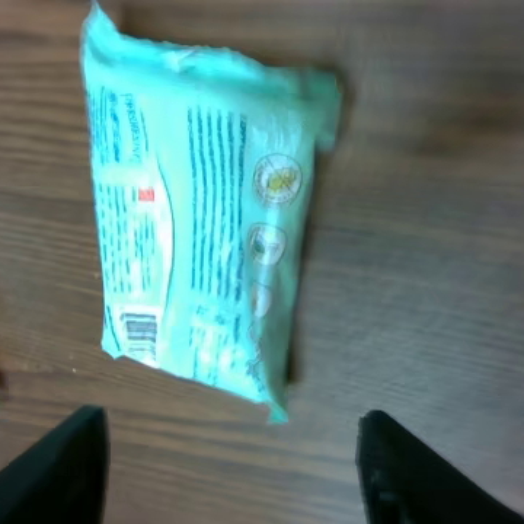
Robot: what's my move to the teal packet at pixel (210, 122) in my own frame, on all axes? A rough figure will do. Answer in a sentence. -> It needs 1cm to the left, 5cm up and 5cm forward.
